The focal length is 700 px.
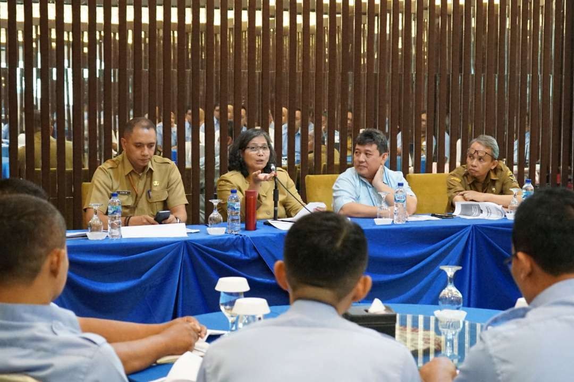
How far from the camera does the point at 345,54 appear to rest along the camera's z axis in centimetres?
581

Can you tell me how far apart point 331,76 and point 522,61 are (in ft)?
5.81

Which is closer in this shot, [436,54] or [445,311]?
[445,311]

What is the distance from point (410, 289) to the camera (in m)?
3.85

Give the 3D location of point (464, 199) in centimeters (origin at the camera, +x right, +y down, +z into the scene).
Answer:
(118, 6, 467)

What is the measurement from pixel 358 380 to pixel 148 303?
237 cm

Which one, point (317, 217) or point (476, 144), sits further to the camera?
point (476, 144)

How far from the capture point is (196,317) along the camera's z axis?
2363mm

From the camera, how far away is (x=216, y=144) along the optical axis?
5.76 meters

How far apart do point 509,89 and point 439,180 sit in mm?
1541

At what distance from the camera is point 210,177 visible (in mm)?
5582

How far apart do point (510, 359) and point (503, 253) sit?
2800mm

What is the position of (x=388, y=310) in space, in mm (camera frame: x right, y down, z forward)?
(305, 358, 2102)

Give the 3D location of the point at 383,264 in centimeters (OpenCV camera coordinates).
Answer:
(53, 40, 381)

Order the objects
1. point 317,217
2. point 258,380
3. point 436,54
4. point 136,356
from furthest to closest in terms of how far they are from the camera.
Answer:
point 436,54 → point 136,356 → point 317,217 → point 258,380

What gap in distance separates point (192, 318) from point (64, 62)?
3.70 meters

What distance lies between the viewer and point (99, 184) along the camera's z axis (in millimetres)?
4141

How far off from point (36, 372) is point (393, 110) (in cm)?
493

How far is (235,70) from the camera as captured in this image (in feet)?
18.3

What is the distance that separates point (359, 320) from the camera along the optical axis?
78.5 inches

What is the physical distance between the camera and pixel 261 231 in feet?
12.1

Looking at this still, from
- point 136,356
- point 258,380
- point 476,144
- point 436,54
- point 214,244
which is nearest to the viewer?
point 258,380
